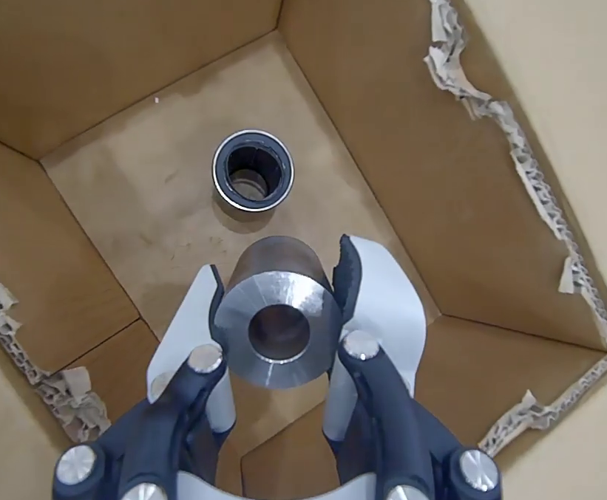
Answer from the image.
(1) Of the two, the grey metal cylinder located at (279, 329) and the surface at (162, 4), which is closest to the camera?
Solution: the grey metal cylinder located at (279, 329)
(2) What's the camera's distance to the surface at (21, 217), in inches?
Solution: approximately 7.2in
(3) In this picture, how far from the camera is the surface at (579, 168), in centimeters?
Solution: approximately 16.0cm
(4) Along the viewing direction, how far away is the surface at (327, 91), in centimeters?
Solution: approximately 28.3cm
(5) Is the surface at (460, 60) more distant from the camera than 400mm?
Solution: no
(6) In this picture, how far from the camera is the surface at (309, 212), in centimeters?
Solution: approximately 29.7cm
